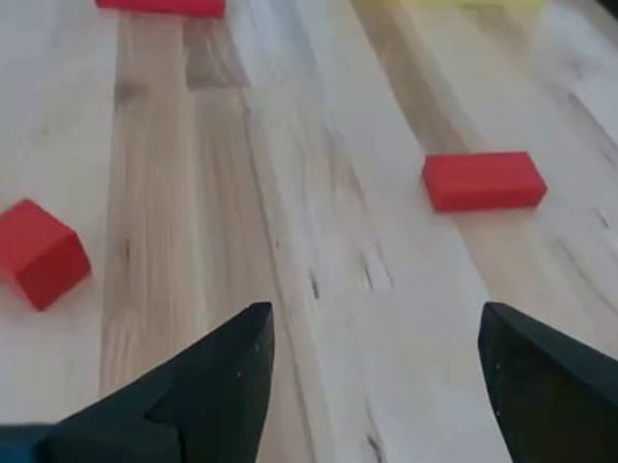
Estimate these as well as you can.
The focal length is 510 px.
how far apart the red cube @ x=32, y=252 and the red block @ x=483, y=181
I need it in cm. 21.4 cm
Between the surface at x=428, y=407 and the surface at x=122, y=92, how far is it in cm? 25.5 cm
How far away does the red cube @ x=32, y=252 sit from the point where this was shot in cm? 20.8 cm
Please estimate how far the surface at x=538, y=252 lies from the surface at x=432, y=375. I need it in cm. 9.5 cm
